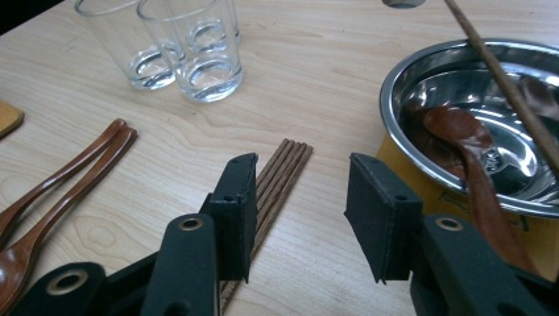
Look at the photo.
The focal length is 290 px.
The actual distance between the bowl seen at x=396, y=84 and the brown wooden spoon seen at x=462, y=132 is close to 5.2 cm.
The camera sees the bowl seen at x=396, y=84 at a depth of 18.3 cm.
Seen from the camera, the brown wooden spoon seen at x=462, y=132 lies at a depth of 18.3 cm.
